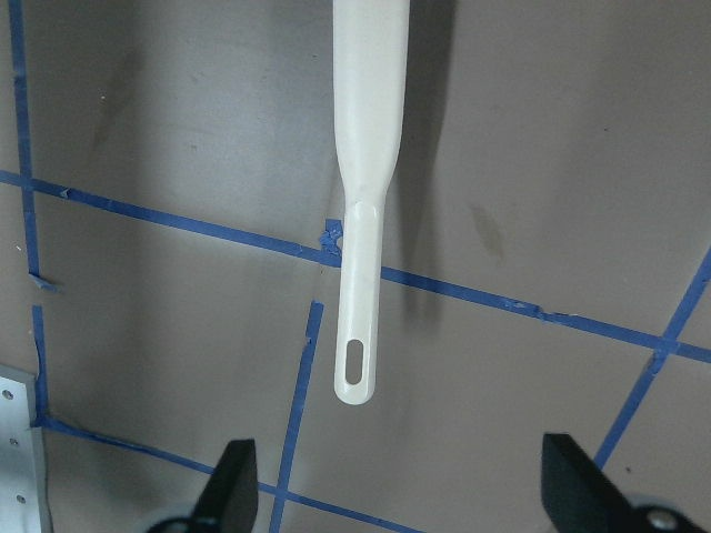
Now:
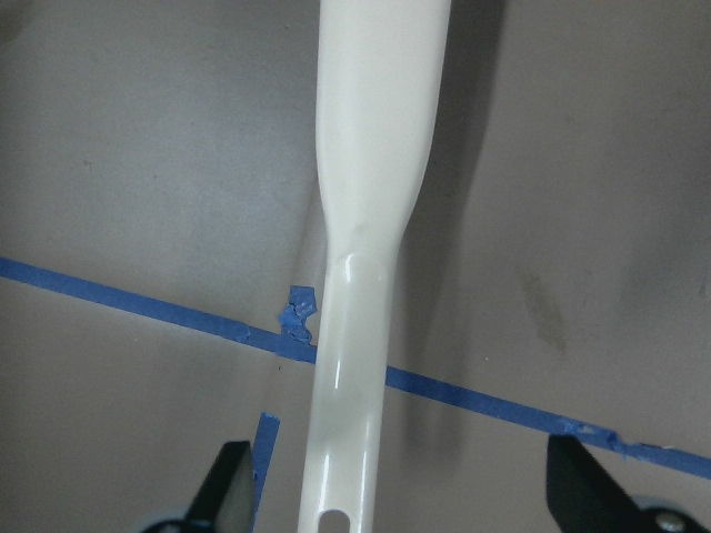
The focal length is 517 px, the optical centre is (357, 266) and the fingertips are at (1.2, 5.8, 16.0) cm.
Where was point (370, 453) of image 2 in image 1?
[373, 312]
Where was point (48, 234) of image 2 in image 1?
[171, 191]
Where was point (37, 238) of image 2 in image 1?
[163, 194]
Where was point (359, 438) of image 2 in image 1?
[367, 303]
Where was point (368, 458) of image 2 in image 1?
[372, 314]
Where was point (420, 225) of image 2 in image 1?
[406, 177]
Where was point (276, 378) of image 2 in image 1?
[319, 278]
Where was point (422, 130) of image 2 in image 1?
[395, 127]
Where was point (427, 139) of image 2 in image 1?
[398, 132]
